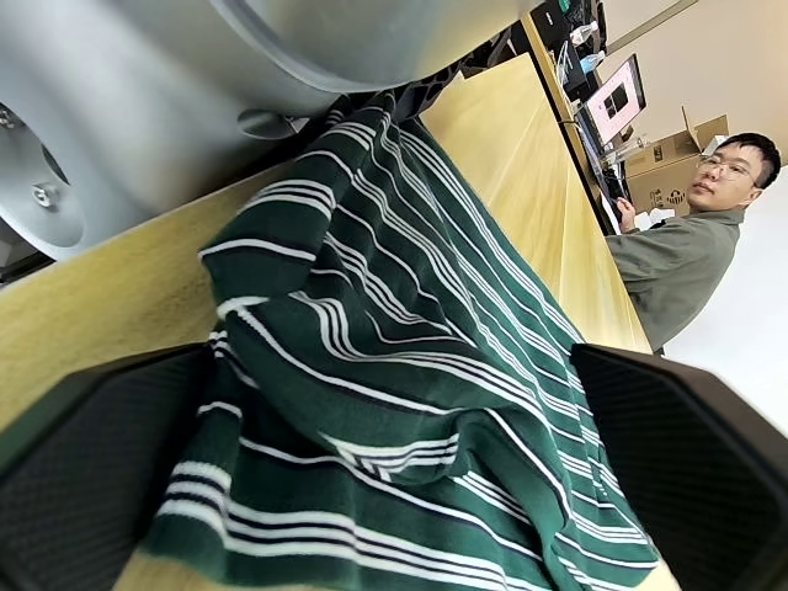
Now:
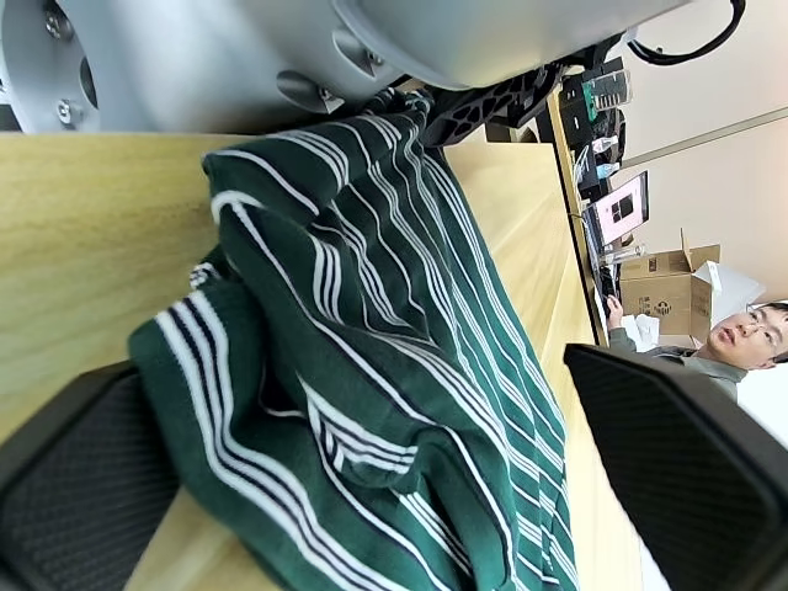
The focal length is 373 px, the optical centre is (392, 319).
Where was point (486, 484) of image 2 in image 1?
[531, 450]
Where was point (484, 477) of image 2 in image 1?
[527, 444]
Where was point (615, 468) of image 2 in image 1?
on the gripper
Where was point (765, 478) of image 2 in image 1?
on the gripper
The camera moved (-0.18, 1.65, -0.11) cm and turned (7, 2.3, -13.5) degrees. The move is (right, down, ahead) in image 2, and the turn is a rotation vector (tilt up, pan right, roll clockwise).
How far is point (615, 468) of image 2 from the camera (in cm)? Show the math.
Same point in image 1: it moves with the camera, so can't triangulate
Depth: about 7.7 cm
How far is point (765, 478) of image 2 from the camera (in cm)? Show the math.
Same point in image 1: it moves with the camera, so can't triangulate
Depth: about 4.7 cm
